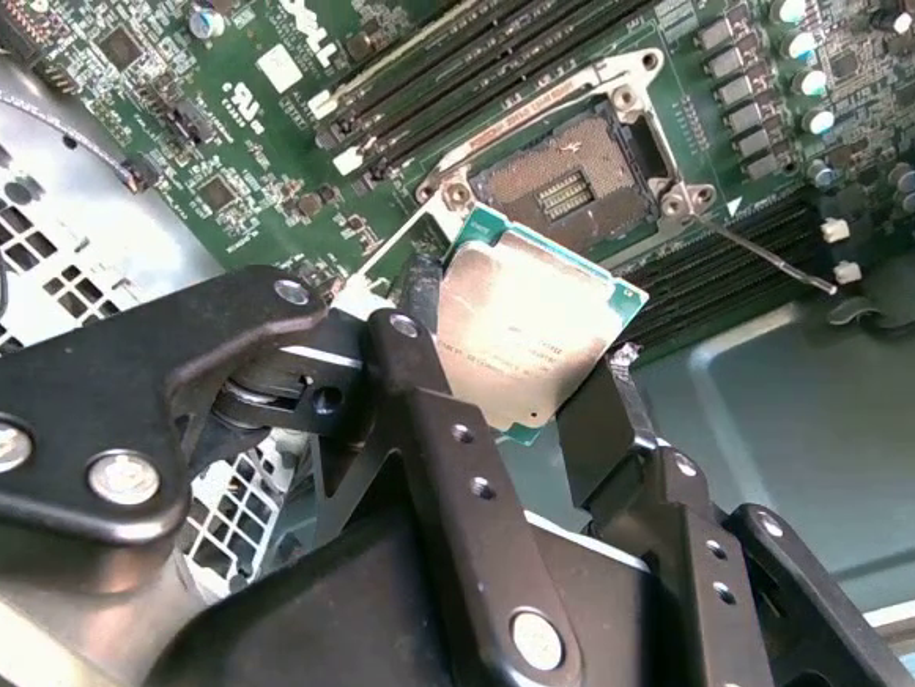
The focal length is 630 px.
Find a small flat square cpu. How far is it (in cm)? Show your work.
Location: (536, 323)
Edge pixels: (440, 287), (590, 370)
Apparent size = √((590 − 440)² + (370 − 287)²) = 171 px
True size ≈ 4.1 cm
Depth = focal length × true size / apparent size = 630 × 4.1 / 171 = 15.1 cm
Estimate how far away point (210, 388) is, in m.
0.085
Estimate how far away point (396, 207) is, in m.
0.254
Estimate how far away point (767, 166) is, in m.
0.230
